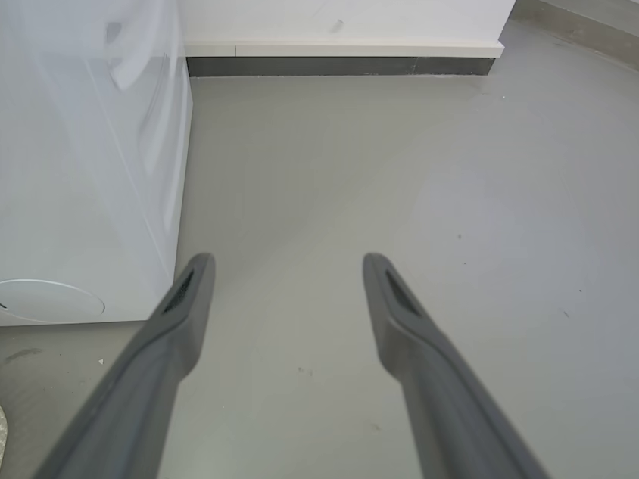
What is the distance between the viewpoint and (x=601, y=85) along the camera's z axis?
0.932 m

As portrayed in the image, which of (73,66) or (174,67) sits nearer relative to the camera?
(73,66)

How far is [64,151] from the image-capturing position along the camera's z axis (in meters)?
0.221

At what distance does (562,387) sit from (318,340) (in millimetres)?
306

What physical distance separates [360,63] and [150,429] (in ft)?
2.900

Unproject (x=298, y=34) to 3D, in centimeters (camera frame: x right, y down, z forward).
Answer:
(-4.4, -42.4, 76.9)

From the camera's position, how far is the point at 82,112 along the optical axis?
8.75 inches

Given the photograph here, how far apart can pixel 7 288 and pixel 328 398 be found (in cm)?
36.0

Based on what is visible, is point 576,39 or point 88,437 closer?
point 88,437

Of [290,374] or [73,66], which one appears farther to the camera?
[290,374]

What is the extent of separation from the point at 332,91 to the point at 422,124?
0.204 metres

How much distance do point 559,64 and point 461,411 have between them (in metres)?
1.173

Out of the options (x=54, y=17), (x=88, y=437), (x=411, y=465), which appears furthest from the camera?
(x=411, y=465)

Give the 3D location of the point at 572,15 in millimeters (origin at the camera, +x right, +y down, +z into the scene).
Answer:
(678, -602, 1042)

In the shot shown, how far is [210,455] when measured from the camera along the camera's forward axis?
38.5 centimetres

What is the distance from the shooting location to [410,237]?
59.5cm

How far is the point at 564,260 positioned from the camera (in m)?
0.601

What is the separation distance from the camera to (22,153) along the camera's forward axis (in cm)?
21.5

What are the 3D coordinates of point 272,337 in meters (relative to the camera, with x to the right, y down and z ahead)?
(-0.061, 0.125, 0.473)

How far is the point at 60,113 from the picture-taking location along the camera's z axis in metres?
0.201

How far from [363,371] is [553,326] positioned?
27.5cm

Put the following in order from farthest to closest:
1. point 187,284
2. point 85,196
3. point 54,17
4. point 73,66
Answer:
point 85,196, point 73,66, point 54,17, point 187,284

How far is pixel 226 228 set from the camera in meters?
0.569
